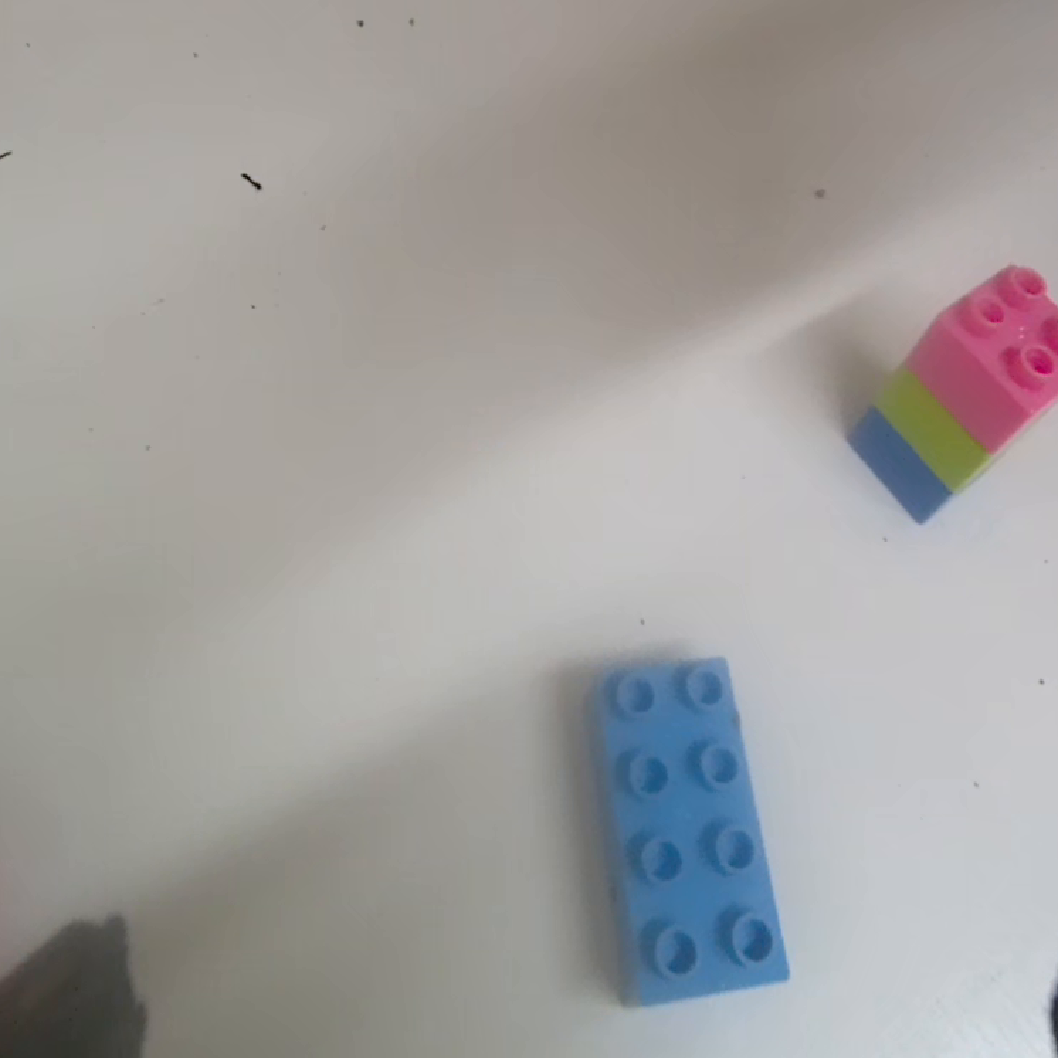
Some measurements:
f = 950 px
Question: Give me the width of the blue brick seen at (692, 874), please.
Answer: 3.2cm

